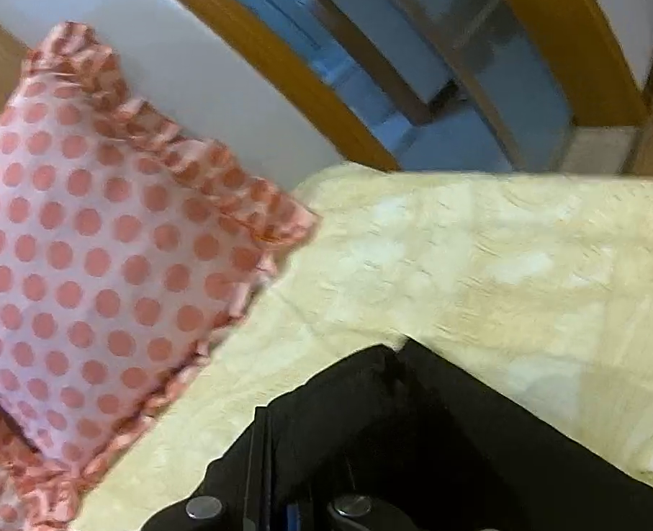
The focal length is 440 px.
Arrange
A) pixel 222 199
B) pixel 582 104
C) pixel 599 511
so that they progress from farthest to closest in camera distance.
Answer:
1. pixel 582 104
2. pixel 222 199
3. pixel 599 511

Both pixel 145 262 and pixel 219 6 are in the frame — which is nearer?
pixel 145 262

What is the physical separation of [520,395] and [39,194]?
44.8 centimetres

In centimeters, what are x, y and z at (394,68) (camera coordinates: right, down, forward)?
(39.1, -107.5, 226.0)

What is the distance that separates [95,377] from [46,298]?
0.096m

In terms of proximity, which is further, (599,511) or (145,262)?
(145,262)

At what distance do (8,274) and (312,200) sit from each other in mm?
340

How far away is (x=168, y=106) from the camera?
56.9cm

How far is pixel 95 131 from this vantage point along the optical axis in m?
0.413

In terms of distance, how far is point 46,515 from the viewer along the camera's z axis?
0.401 metres

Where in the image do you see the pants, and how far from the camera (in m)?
(480, 451), 0.165 m

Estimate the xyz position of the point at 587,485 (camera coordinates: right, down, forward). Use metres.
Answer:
(0.096, 0.074, 0.125)

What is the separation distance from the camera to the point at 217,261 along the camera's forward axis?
43.6cm

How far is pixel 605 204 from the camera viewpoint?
20.7cm

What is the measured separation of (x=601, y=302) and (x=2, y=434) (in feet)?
2.227

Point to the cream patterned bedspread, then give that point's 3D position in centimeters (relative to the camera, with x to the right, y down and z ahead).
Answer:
(566, 271), at (12.1, 0.0, 20.1)

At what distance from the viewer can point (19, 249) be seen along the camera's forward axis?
37.9 centimetres

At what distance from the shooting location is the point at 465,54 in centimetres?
113.8

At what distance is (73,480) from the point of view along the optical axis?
0.424m
